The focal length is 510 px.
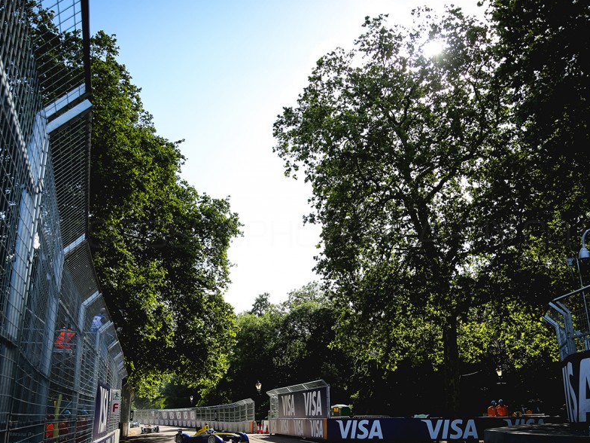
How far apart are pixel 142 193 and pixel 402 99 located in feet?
34.8

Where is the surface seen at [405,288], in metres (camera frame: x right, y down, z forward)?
(4.39, 2.65, 20.26)

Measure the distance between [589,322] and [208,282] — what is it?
20.2 metres

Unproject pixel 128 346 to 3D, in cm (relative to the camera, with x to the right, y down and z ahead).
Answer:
(-733, 552, 2271)

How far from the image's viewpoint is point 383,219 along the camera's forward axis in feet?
71.2

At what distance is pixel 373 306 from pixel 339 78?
9658mm

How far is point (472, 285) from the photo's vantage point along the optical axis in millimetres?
19393

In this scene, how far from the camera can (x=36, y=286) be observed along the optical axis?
385 centimetres

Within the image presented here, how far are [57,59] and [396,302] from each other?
17.9 m

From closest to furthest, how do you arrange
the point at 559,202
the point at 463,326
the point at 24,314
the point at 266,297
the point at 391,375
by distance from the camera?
the point at 24,314 → the point at 559,202 → the point at 463,326 → the point at 391,375 → the point at 266,297

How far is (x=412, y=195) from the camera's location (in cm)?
2062

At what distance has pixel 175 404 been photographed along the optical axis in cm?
7798

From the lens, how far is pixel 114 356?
13.3 meters

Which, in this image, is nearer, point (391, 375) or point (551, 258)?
point (551, 258)

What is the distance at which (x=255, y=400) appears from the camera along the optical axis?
54.7 m

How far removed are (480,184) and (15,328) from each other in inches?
786

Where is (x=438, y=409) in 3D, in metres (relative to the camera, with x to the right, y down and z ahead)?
(10.54, 13.80, 37.10)

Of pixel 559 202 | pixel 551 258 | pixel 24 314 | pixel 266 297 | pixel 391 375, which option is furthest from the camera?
pixel 266 297

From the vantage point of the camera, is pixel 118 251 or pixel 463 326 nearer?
pixel 118 251

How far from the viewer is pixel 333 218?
2118cm

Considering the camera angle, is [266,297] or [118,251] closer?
[118,251]

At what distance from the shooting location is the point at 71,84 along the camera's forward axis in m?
4.26

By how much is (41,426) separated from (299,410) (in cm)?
2139
